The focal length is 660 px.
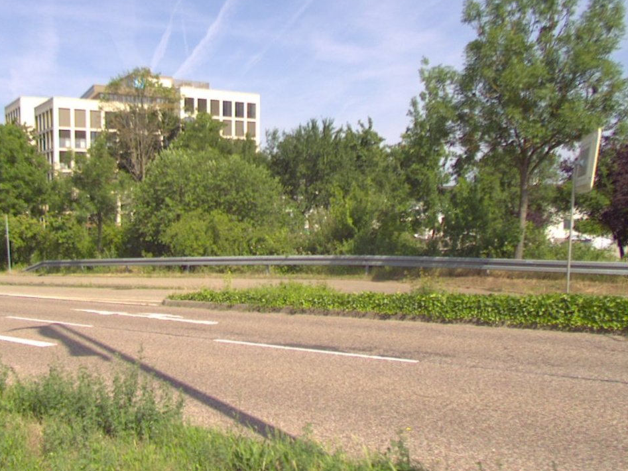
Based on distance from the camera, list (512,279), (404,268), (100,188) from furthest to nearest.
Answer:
(100,188), (404,268), (512,279)

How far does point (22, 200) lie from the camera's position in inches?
2276

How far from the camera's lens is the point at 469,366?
291 inches

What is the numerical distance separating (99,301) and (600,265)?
1399 cm

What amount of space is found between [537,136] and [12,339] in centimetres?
1294

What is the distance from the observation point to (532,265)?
20467 millimetres

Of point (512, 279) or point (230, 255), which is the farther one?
point (230, 255)

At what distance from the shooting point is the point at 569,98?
60.7 feet

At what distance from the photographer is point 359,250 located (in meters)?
23.5

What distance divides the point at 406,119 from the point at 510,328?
19.3 m

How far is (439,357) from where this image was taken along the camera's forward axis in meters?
8.02

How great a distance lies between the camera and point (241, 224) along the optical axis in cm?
3279

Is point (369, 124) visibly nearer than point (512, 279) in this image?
No

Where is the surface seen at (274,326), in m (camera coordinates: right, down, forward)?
(-0.70, 1.55, 11.65)

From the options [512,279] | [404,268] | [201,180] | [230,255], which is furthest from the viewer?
[201,180]

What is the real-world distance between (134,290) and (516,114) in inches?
530

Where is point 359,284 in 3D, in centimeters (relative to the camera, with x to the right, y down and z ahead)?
(136, 151, 2114)

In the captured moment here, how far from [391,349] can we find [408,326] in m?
2.48

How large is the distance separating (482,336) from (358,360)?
111 inches

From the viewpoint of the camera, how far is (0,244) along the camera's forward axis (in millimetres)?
42919

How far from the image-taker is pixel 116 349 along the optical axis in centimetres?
876

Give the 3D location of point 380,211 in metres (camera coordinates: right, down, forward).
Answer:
(2.46, -0.87, 25.67)

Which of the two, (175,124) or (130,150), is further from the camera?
(175,124)
